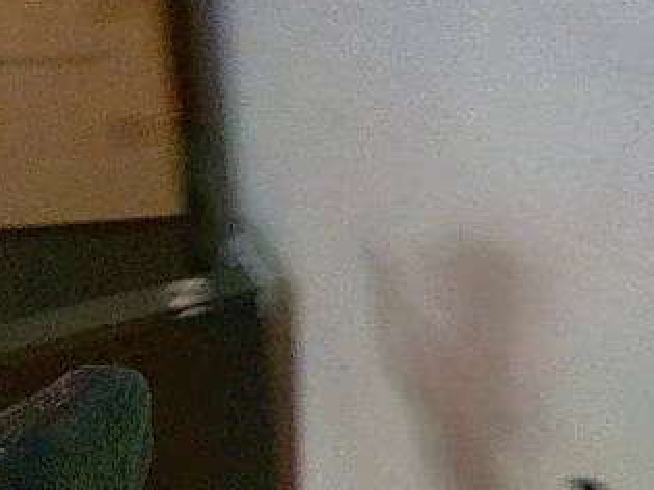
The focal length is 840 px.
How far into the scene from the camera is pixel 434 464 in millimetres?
427

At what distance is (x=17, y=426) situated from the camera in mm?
78

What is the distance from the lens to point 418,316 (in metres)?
0.400

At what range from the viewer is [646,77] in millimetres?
222

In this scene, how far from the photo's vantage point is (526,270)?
0.304 meters

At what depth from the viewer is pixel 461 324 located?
0.361 metres
